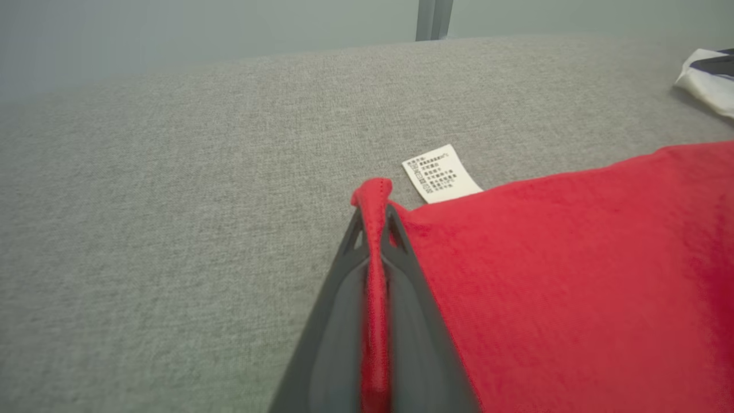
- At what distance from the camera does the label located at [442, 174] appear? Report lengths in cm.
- 12.9cm
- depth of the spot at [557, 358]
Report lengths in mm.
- 81mm
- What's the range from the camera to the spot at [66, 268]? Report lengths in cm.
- 10.4cm
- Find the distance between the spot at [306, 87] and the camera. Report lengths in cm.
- 18.3cm
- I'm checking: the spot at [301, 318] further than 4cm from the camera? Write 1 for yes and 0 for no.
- 1
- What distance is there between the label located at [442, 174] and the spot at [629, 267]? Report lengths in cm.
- 7.7cm
